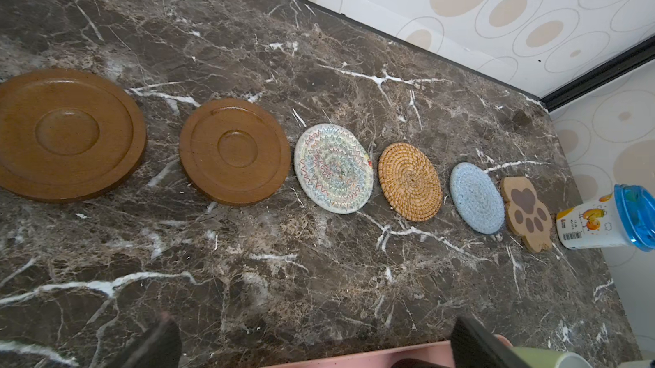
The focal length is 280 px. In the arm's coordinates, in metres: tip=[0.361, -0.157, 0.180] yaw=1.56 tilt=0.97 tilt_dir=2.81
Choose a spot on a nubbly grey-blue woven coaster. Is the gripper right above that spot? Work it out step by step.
Nubbly grey-blue woven coaster: pixel (477, 197)
Going straight down, the gripper lands at: (229, 325)
Offset right in the image ≈ 0.345 m
Offset up in the image ≈ 0.158 m
Image right, in the arm's axes = (cos(yaw), sin(yaw)) = (cos(1.56), sin(1.56)) = (0.011, 1.000)
Image up, in the arm's axes = (-sin(yaw), cos(yaw)) = (-1.000, 0.011)
Move = offset right × image right + offset up × image up = 0.345 × (0.011, 1.000) + 0.158 × (-1.000, 0.011) = (-0.154, 0.347) m
New position = tip + move = (0.361, -0.157) + (-0.154, 0.347) = (0.207, 0.190) m
Distance to move = √((-0.154)² + 0.347²) = 0.380 m
Lined up (within 0.02 m)? 0.380 ≥ 0.02, so no
